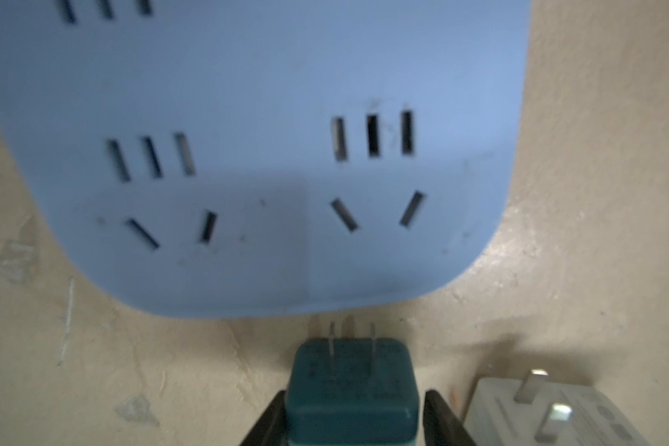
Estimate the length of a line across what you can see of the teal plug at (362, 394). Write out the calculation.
Actual size ≈ 4.0 cm
Edge pixels: (286, 394), (418, 394)
Size in the image = 418 - 286 = 132 px
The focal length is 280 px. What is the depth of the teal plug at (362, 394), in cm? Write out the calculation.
Distance from the camera = focal length × actual size / size in the image = 280 × 4.0 / 132 = 8.5 cm
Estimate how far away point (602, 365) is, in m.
0.11
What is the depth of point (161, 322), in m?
0.10
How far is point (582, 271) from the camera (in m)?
0.09
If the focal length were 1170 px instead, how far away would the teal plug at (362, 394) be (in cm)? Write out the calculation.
Distance from the camera = focal length × actual size / size in the image = 1170 × 4.0 / 132 = 35.5 cm
